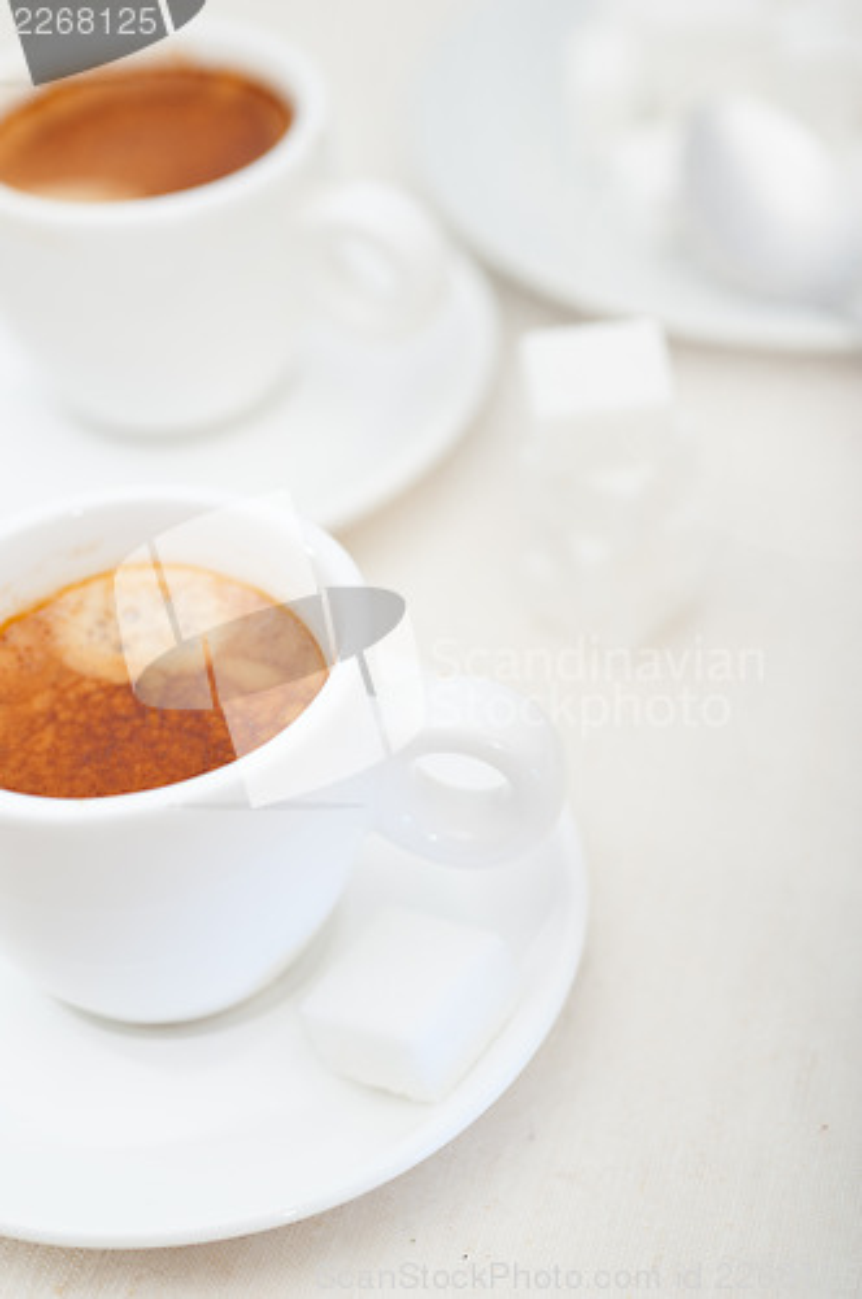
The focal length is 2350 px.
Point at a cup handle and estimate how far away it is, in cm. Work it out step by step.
Location: (476, 809)
Edge pixels: (419, 853), (533, 705)
Span in pixels = sqrt((533 - 419)^2 + (853 - 705)^2) = 187 px
Actual span ≈ 2.3 cm
Depth = focal length * actual span / span in pixels = 2350 * 2.3 / 187 = 28.9 cm
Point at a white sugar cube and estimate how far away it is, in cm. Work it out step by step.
Location: (411, 1004)
Edge pixels: (318, 1050), (510, 954)
Span in pixels = sqrt((510 - 318)^2 + (1050 - 954)^2) = 215 px
Actual span ≈ 2.5 cm
Depth = focal length * actual span / span in pixels = 2350 * 2.5 / 215 = 27.3 cm
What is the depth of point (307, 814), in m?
0.271
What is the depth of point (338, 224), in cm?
37.7
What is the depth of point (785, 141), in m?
0.397
